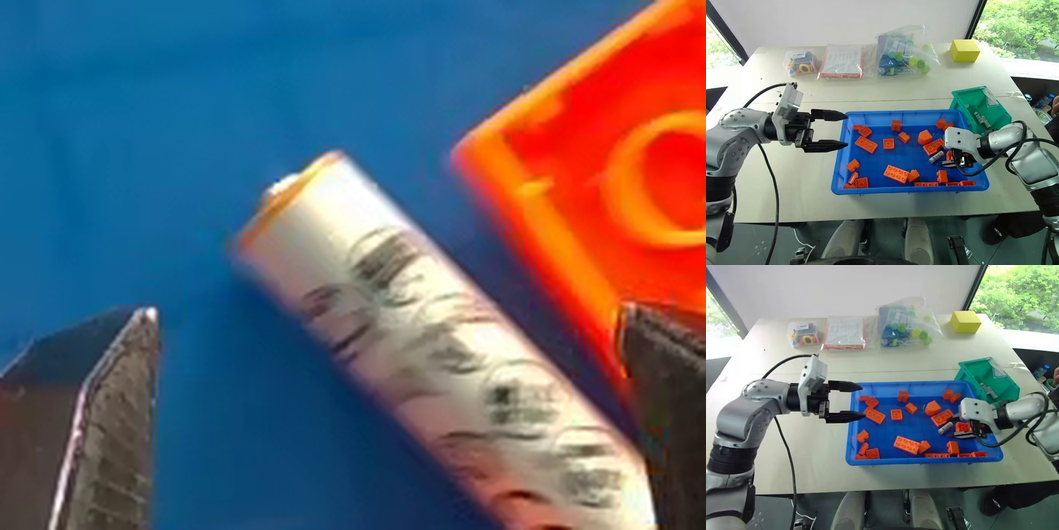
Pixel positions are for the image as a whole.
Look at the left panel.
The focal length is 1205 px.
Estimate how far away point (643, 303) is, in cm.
11.4
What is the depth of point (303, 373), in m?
0.127
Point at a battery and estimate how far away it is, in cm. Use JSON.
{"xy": [448, 373], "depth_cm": 11.5}
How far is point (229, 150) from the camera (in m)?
0.132
